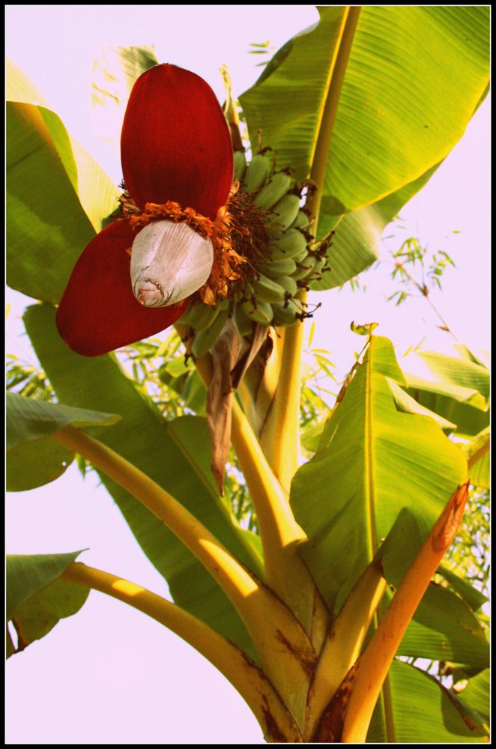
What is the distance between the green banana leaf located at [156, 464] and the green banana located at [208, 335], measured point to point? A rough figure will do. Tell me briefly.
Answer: roughly 0.4 m
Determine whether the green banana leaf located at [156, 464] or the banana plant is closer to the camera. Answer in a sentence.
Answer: The banana plant is nearer.
